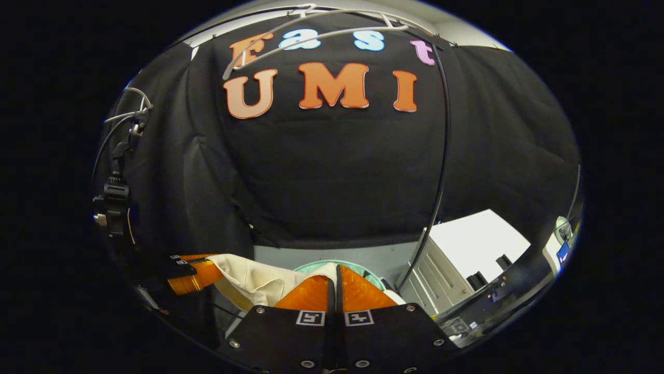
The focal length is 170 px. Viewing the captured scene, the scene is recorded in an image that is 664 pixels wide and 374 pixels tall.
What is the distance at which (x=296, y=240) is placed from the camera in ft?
3.658

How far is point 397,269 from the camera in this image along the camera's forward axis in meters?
0.908

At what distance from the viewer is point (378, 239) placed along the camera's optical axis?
1.105m

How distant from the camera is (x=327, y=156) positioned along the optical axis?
2.718 ft

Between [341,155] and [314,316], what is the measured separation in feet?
2.672

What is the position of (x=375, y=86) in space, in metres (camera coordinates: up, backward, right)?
(0.596, -0.664, 0.211)

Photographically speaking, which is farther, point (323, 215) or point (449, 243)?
point (323, 215)

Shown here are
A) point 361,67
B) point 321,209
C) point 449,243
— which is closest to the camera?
point 449,243

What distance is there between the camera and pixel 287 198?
0.944 metres

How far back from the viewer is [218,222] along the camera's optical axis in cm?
79.7

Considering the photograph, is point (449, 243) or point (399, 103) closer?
point (449, 243)

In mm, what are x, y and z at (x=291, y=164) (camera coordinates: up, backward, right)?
(158, -847, -220)

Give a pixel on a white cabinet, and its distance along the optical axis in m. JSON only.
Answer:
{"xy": [467, 255], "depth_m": 0.398}

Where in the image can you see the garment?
(259, 278)

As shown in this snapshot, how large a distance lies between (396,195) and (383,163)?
0.240 meters

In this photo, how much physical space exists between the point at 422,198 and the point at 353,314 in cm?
104.6

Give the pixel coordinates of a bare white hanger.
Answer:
[316, 36]

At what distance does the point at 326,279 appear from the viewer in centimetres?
11.8

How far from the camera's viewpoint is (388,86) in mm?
665

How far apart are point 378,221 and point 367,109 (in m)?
0.756
